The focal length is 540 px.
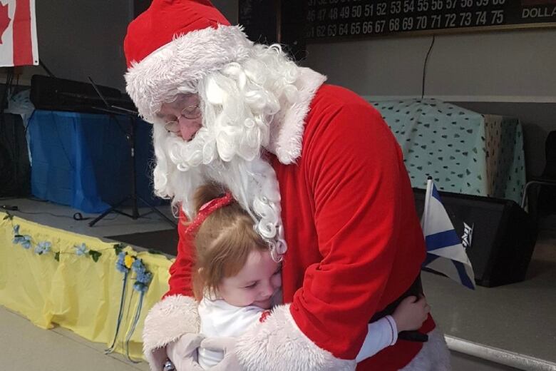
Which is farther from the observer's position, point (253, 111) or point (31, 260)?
point (31, 260)

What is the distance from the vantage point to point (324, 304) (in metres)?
0.82

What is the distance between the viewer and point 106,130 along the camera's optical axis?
344 centimetres

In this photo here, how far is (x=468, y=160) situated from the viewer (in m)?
2.84

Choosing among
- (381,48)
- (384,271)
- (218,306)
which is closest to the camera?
(384,271)

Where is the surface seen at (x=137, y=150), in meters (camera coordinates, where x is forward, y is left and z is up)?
(3.61, 0.94, 0.24)

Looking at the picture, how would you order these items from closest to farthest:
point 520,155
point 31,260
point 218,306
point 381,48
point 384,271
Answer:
point 384,271 → point 218,306 → point 31,260 → point 520,155 → point 381,48

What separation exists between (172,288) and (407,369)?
1.74ft

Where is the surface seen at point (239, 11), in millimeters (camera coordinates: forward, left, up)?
(4668, 331, 1511)

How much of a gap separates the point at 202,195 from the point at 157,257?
1209 millimetres

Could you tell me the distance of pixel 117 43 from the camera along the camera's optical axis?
14.8 feet

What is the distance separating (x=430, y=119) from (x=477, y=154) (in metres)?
0.37

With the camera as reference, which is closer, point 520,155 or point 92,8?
point 520,155

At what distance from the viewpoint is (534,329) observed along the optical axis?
70.6 inches

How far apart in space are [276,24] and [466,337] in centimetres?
327

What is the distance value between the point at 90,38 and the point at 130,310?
283 cm

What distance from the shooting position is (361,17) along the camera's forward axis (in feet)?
13.9

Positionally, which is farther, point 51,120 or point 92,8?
point 92,8

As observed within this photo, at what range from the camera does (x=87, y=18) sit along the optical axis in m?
4.32

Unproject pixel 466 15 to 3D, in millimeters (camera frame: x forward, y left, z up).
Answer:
(3758, -1316, 1186)

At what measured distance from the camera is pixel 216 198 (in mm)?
1072

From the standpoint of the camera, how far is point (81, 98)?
341 cm

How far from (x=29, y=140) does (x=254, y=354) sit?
11.0 ft
